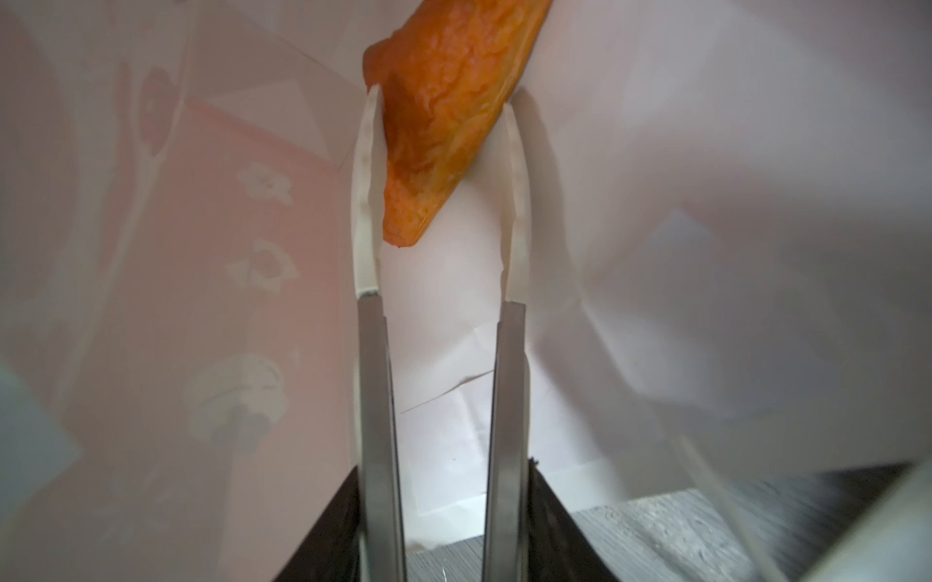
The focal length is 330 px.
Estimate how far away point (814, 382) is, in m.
0.102
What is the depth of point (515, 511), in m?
0.077
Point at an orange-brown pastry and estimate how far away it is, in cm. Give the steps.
Position in the image: (449, 75)
Edges: (363, 61), (489, 132)
Span in the image = sqrt((489 - 363)^2 + (132 - 61)^2) = 145 px
True span ≈ 6.2 cm
Distance = focal length * true span / span in the image = 330 * 6.2 / 145 = 14.1 cm
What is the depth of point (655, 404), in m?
0.130
